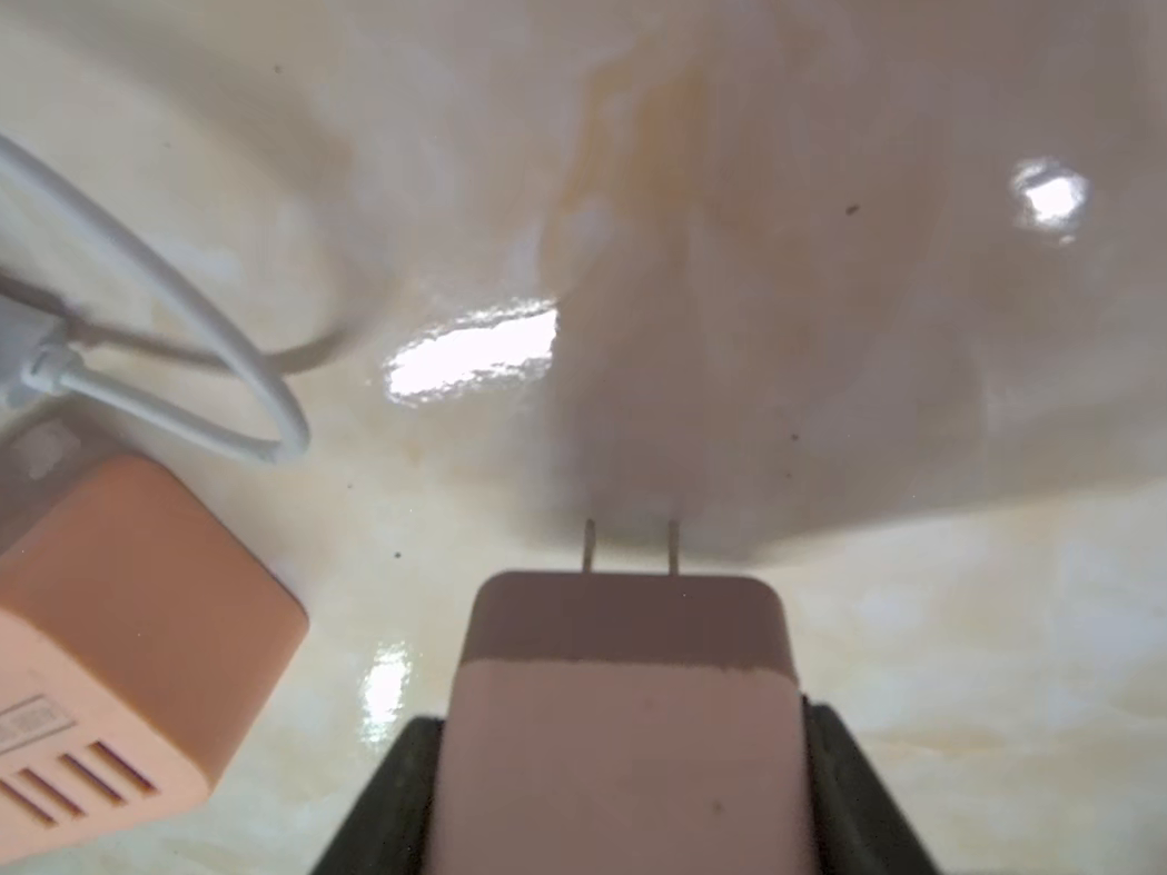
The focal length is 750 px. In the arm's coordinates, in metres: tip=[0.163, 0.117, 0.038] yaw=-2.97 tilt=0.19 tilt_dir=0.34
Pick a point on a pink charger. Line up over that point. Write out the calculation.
Pink charger: at (622, 802)
Where the gripper would land: (653, 565)
Offset right in the picture ≈ 0.003 m
Offset up in the picture ≈ 0.013 m, after correcting for the viewing angle (in raw pixels, the point is below the landing spot)
Picture right, in the arm's axes = (cos(yaw), sin(yaw)) = (cos(-2.97), sin(-2.97)) = (-0.985, -0.171)
Picture up, in the arm's axes = (-sin(yaw), cos(yaw)) = (0.171, -0.985)
Move = offset right × picture right + offset up × picture up = 0.003 × (-0.985, -0.171) + 0.013 × (0.171, -0.985) = (-0.001, -0.013) m
Goal = tip + move = (0.163, 0.117) + (-0.001, -0.013) = (0.162, 0.104) m
Length of the move = √((-0.001)² + (-0.013)²) = 0.013 m
Lined up already (within 0.02 m)? 0.013 < 0.02, so yes
